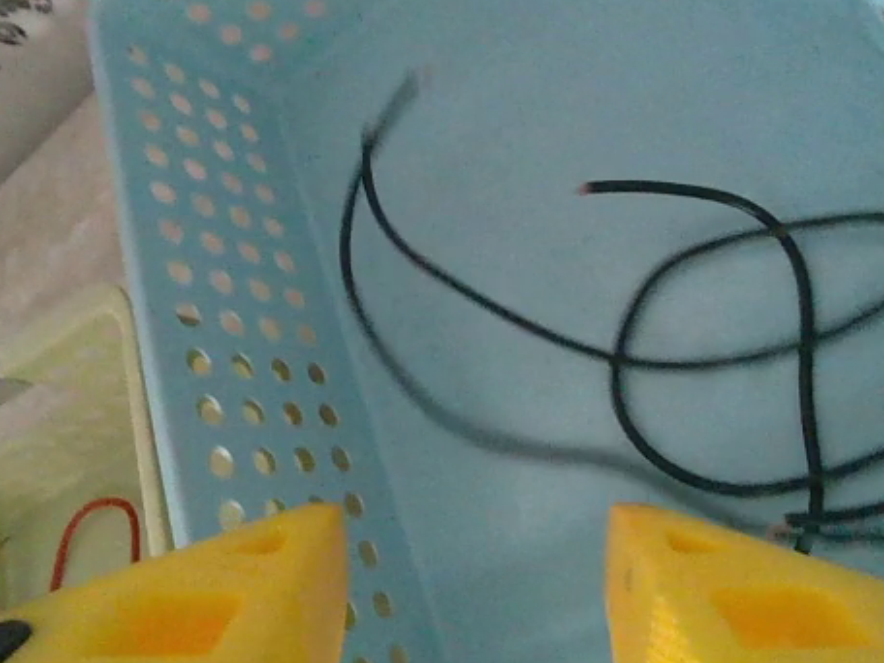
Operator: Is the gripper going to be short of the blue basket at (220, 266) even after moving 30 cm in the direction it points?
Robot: no
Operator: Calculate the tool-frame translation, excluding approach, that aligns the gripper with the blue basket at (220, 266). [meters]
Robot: 0.080 m left; 0.036 m down
